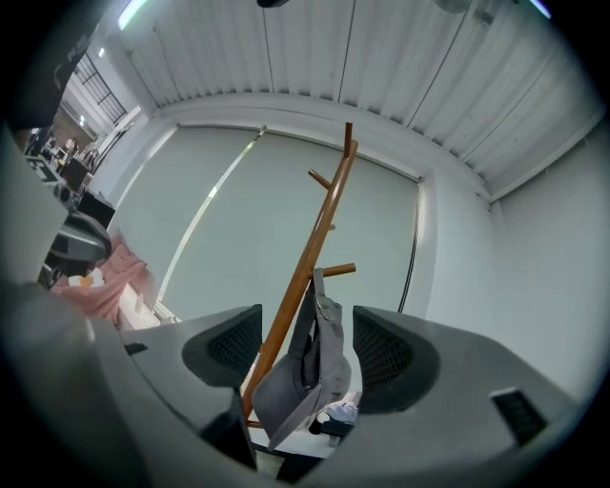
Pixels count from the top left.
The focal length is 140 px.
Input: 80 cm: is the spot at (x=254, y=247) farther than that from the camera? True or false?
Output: true
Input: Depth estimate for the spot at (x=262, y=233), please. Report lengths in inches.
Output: approximately 42.9 in
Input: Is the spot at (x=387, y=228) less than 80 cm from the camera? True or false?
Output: false
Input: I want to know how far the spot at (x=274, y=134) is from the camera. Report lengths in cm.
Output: approximately 145.0 cm
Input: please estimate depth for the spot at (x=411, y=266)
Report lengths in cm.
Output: approximately 105.3 cm
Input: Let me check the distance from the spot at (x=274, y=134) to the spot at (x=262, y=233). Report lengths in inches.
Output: approximately 48.6 in
